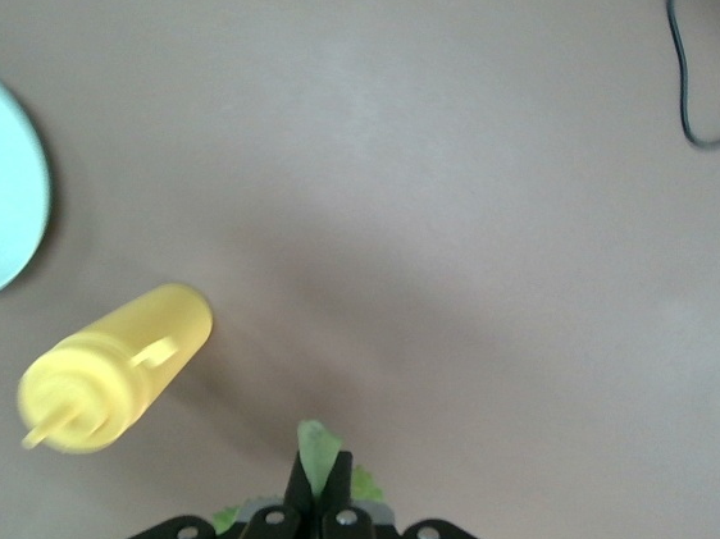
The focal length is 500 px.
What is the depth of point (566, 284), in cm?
42.3
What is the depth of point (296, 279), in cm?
42.3
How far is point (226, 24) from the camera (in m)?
0.38
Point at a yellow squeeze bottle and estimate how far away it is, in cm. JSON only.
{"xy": [87, 389], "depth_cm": 26.2}
